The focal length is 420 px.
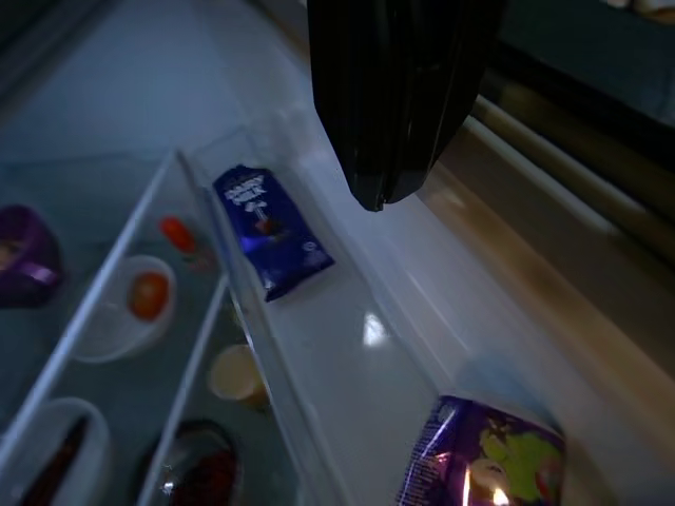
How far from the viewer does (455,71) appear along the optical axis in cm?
6.7

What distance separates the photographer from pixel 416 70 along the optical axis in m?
0.07

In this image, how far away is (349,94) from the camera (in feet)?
0.23

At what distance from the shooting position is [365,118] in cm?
7.3

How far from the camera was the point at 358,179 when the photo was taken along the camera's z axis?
8.7 cm

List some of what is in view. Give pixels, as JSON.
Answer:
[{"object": "purple packet", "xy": [487, 460]}, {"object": "blue packet", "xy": [271, 228]}]
